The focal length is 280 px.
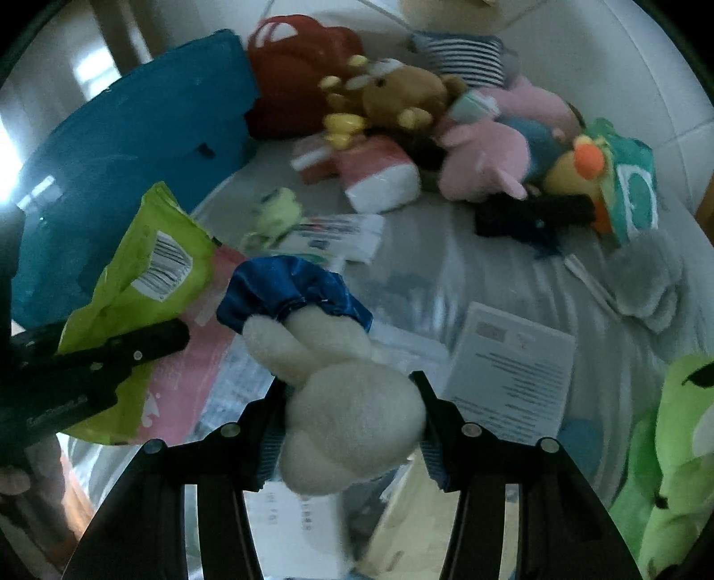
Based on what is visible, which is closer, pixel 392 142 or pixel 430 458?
pixel 430 458

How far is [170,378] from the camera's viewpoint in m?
0.135

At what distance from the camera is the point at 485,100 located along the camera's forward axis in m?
0.230

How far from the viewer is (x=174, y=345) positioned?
126 millimetres

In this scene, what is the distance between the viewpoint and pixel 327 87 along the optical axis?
0.303 m

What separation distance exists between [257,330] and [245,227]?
31.5 centimetres

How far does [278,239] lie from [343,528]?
288 mm

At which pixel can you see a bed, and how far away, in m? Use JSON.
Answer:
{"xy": [469, 268], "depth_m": 0.250}

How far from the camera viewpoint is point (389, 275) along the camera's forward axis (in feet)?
0.868

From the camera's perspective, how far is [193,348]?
14.4cm

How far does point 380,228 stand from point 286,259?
0.201m

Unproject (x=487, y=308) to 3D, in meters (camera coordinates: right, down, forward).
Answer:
(0.110, 0.004, 0.207)

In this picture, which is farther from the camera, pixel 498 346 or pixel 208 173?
pixel 208 173

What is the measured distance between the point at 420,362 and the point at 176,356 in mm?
175

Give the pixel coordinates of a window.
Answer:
(6, 167)

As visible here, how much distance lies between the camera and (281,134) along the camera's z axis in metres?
0.505

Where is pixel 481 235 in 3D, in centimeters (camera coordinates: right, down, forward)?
(13.8, -7.4, 26.9)

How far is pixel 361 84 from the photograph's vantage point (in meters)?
0.303

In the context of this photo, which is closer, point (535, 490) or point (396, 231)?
point (535, 490)
